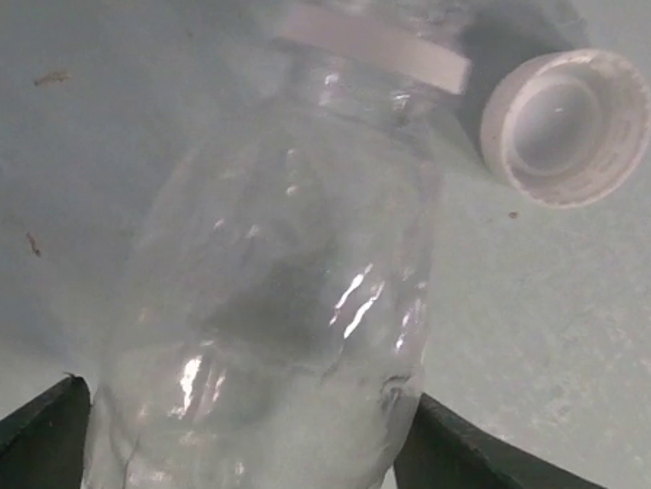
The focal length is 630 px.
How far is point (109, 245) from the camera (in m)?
0.147
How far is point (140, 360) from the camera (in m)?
0.143
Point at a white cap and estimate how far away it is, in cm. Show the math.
Location: (570, 106)
Edge pixels: (504, 80), (635, 165)
Apparent span = sqrt((635 - 504)^2 + (165 - 80)^2) = 156 px
Real span: about 3.2 cm
Depth = focal length * real span / apparent span = 630 * 3.2 / 156 = 12.9 cm
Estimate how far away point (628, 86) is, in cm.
12.3
